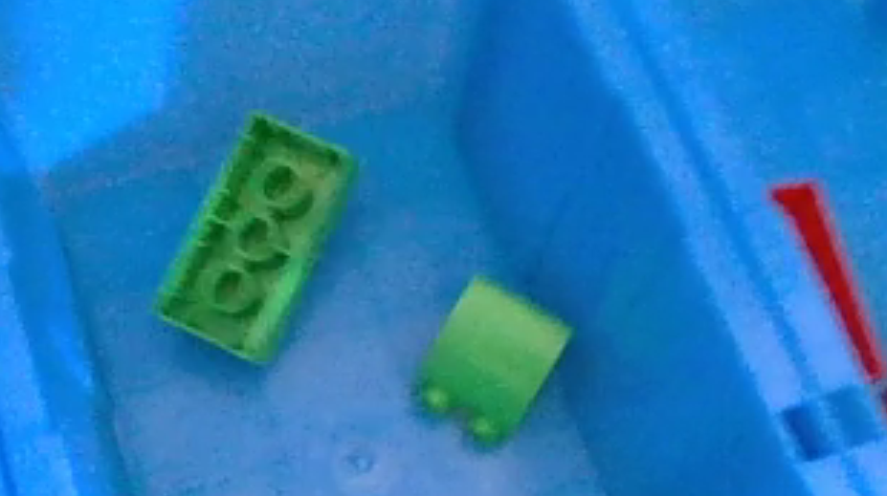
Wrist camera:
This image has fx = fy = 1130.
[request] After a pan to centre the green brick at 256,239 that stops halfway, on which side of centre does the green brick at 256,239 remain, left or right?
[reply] left
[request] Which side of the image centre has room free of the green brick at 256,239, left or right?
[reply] right
